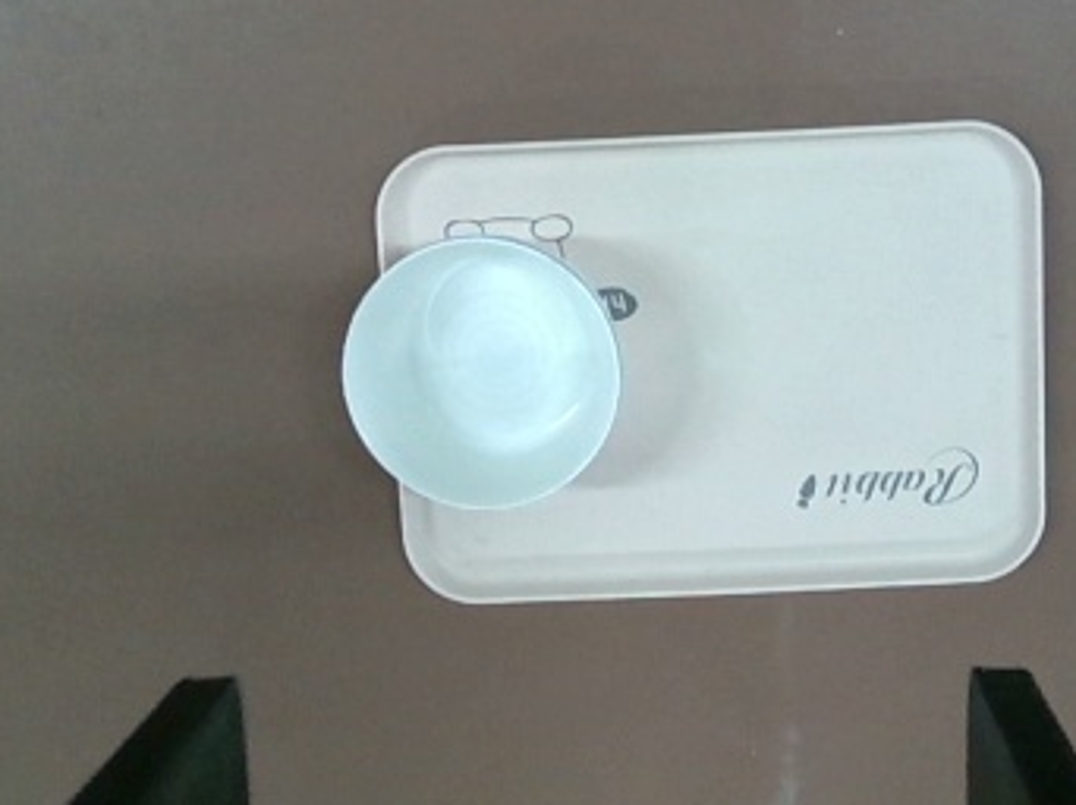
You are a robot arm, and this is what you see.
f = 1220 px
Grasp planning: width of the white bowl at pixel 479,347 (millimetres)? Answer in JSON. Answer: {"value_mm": 119}
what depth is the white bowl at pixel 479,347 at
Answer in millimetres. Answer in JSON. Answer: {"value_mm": 561}
